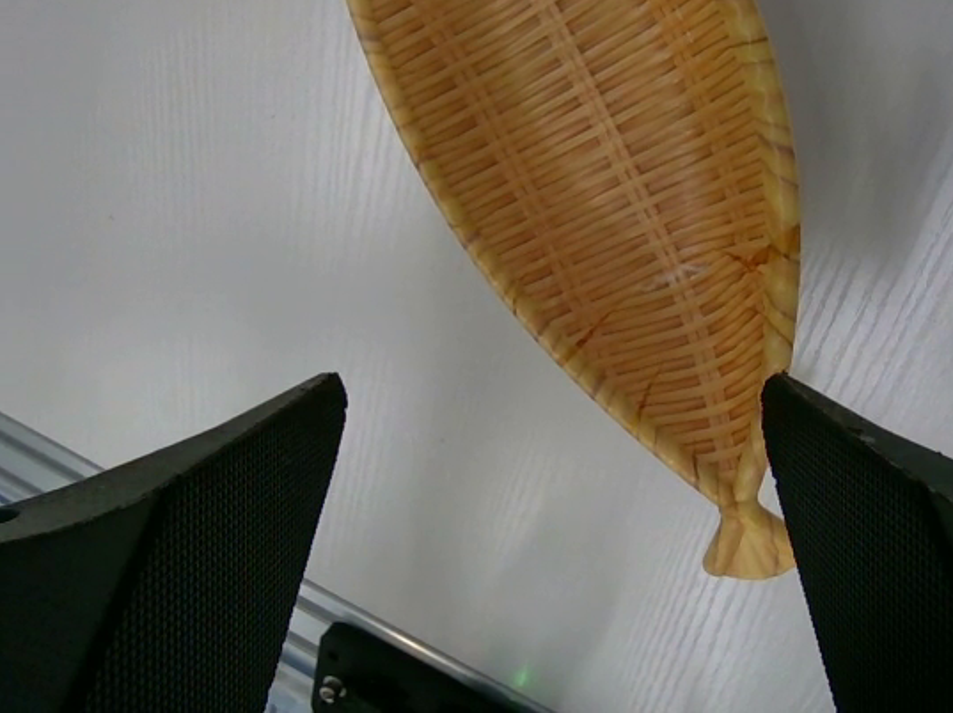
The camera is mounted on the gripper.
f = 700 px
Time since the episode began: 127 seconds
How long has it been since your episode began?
It has been 127 seconds since the episode began.
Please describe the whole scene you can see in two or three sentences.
A long, orange-brown basket-like tray with a pinched, flared end lies on a pale surface with a faint wood grain. My two dark gripper fingers reach in from the lower left and lower right. A silvery metal rail and a black part with a screw are visible towards the bottom left.
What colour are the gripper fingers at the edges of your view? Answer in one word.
Black
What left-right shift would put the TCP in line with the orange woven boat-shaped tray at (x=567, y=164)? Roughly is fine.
4mm right
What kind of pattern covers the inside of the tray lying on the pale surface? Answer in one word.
Woven
